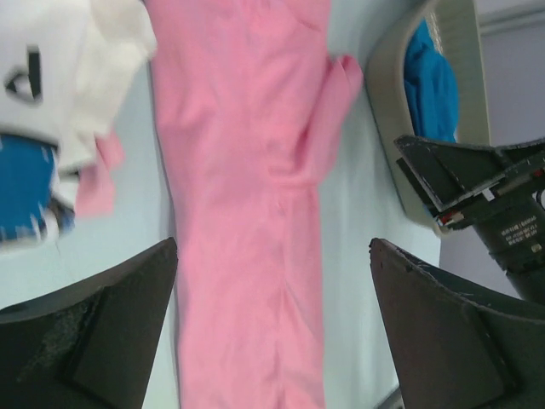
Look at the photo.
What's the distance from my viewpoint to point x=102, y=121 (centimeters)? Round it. It's 22 centimeters away.
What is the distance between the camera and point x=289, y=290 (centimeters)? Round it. Maybe 39 centimeters.
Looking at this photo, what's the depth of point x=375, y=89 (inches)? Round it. The camera is 17 inches from point x=375, y=89.
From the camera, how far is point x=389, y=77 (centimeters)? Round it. It's roughly 40 centimeters from the lens.
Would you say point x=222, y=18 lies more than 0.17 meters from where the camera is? yes
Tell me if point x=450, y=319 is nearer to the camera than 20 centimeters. yes
